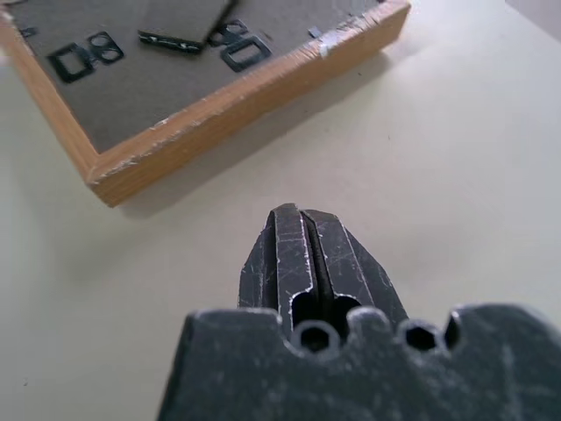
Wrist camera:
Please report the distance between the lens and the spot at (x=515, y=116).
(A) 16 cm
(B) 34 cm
A

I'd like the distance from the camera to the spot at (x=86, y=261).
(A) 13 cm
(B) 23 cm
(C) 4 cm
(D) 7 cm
A

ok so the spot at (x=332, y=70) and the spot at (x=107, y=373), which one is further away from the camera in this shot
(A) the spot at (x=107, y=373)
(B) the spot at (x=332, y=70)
B

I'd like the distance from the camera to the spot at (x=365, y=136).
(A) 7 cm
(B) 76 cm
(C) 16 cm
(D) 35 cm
C

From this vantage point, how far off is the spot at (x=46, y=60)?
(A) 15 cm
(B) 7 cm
A

